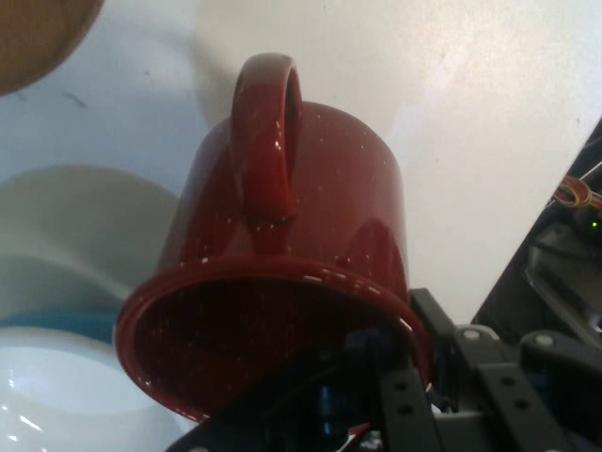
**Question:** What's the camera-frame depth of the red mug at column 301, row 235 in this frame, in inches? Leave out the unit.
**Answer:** 5

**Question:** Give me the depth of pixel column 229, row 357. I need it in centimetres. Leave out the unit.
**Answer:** 20

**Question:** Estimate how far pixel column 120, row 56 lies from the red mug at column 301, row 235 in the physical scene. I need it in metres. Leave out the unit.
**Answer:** 0.16

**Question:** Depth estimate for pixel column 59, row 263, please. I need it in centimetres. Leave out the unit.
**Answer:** 29

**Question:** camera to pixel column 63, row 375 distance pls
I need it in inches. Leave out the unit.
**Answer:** 12

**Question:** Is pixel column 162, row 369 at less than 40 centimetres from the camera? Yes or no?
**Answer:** yes

